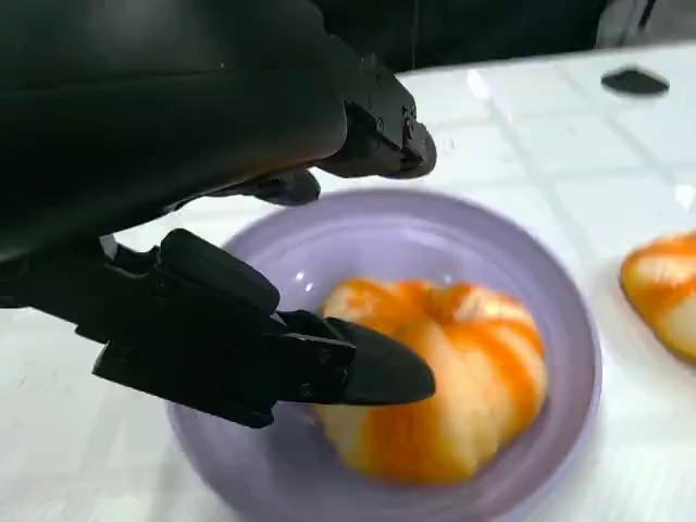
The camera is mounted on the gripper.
depth of the point at (598,40) (m):
0.592
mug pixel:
no mug in view
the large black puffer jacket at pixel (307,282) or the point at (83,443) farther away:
no large black puffer jacket in this image
measured depth of the bread at pixel (457,381) (m):
0.150
